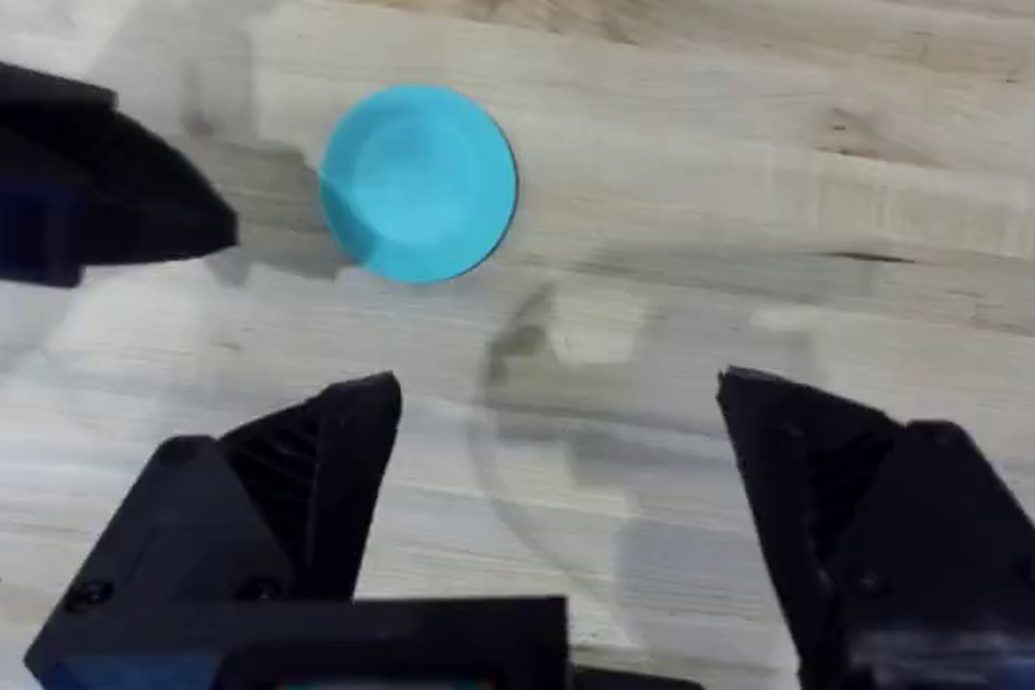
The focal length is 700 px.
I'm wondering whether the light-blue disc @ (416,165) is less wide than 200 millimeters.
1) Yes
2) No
1
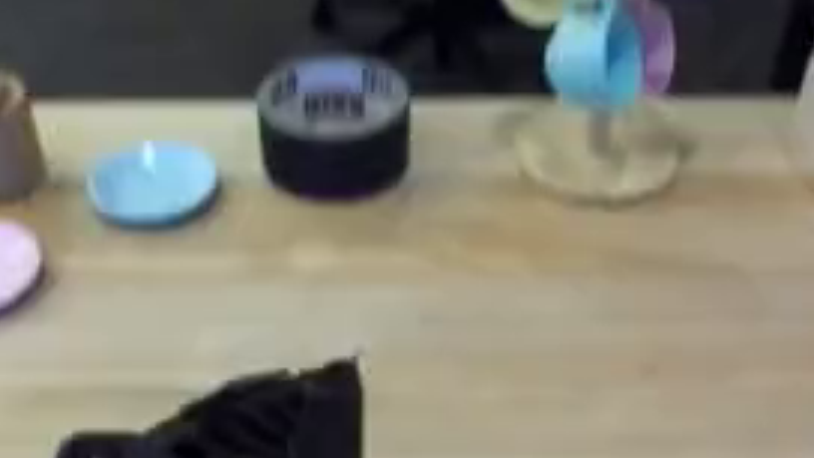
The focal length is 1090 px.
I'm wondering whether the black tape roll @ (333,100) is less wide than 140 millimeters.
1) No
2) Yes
2
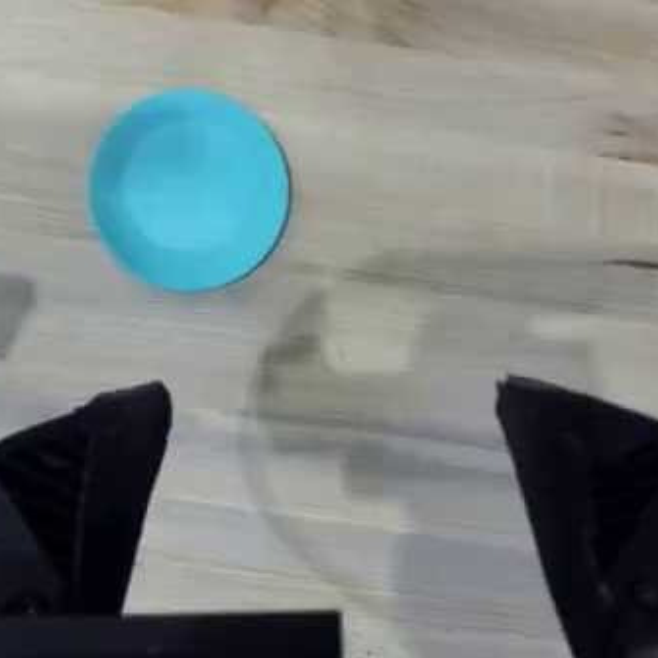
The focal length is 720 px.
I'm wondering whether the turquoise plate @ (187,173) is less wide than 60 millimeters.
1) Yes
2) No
2
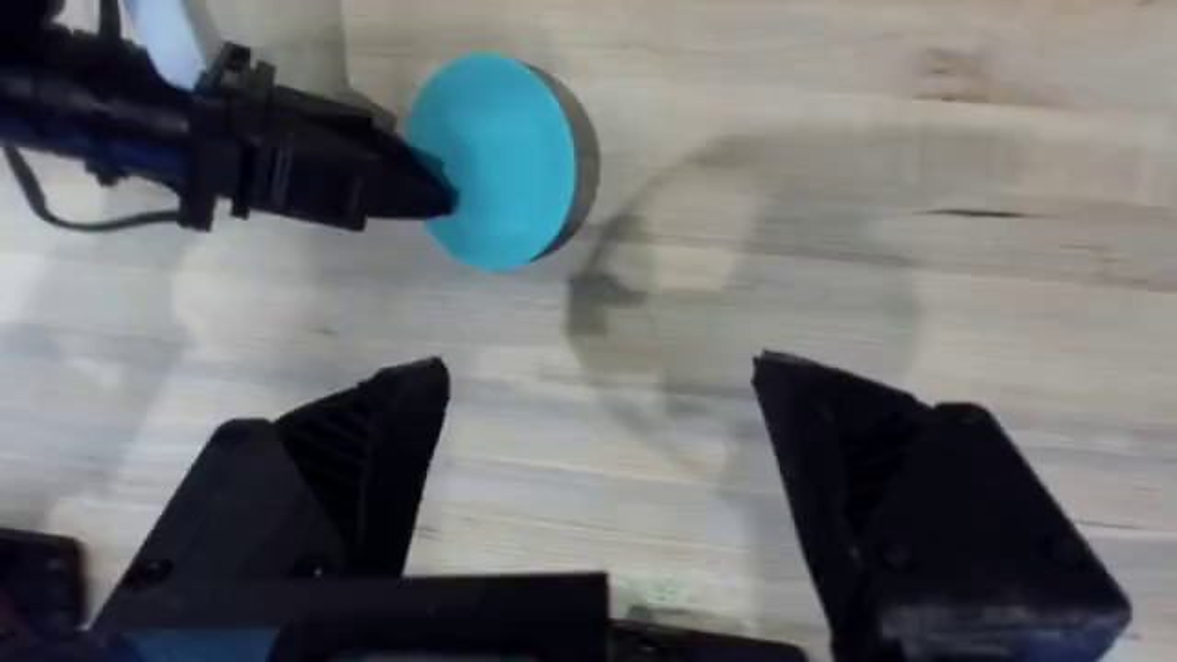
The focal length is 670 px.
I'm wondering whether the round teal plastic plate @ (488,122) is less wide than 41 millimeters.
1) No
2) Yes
1
